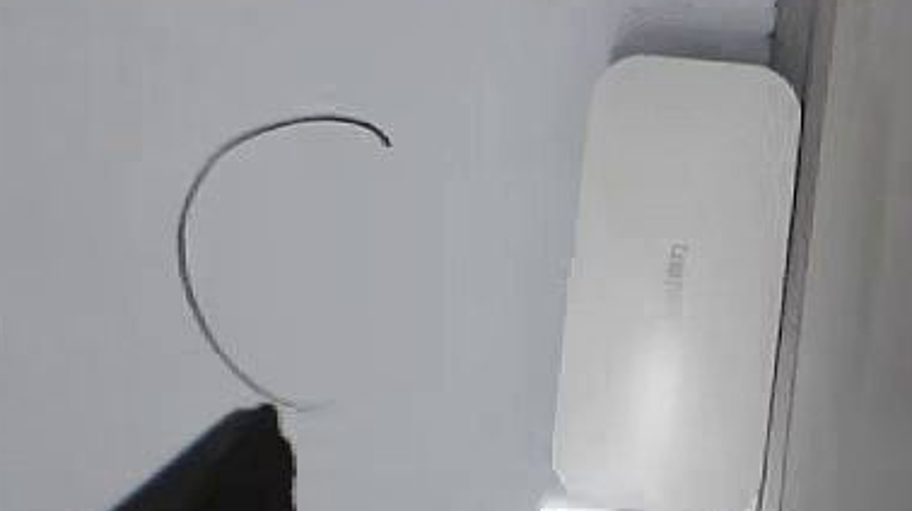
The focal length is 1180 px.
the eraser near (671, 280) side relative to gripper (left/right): right
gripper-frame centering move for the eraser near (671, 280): right by 26 mm; down by 88 mm
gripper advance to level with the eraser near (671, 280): 219 mm
